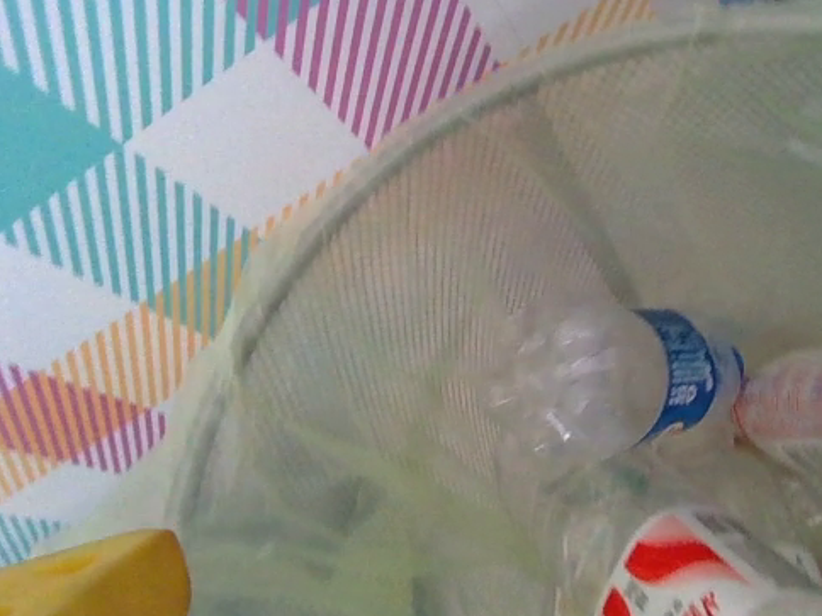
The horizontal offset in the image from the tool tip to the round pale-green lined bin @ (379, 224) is 0.042 meters left.
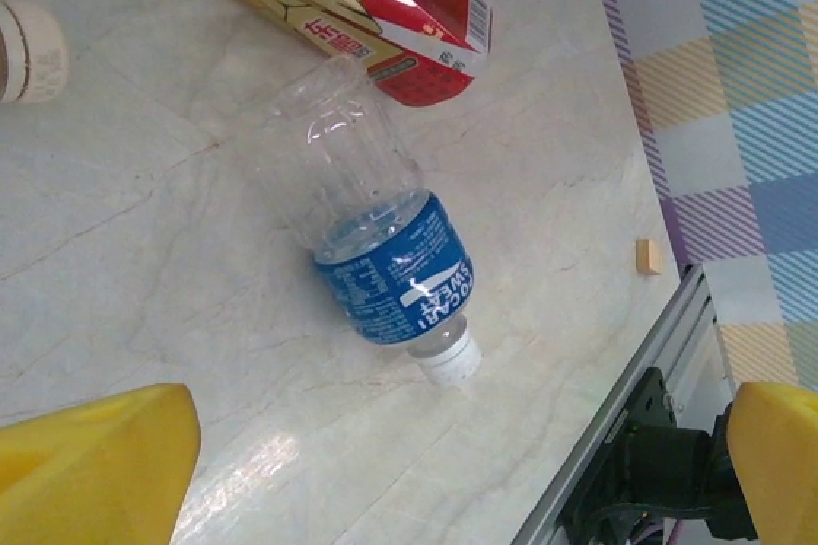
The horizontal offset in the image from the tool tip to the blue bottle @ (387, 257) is 0.030 meters left.
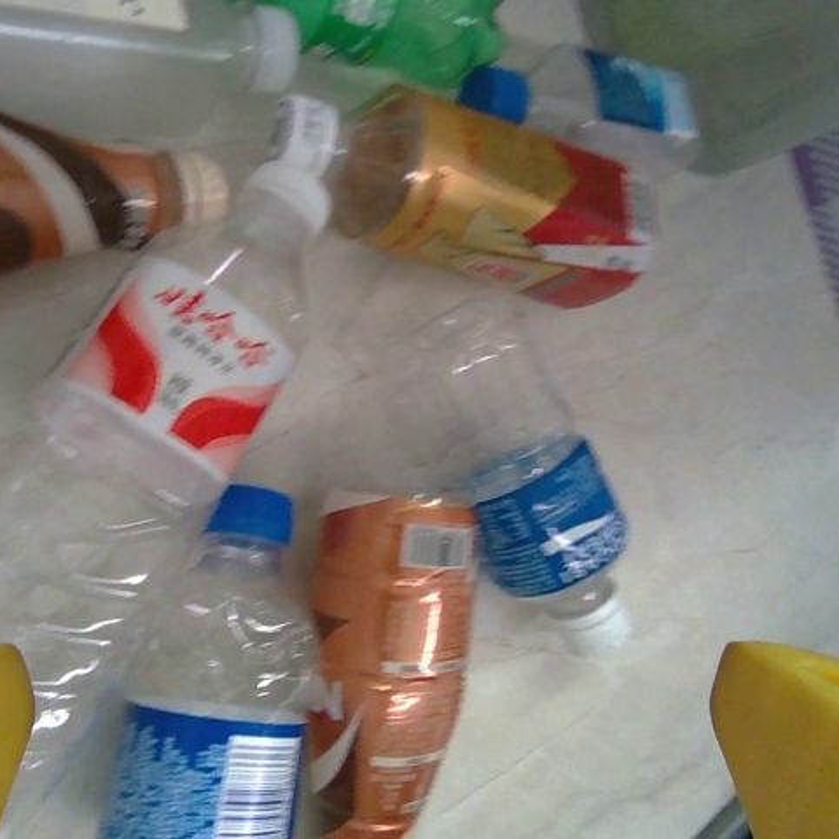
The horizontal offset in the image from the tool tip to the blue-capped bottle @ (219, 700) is 0.042 meters left.
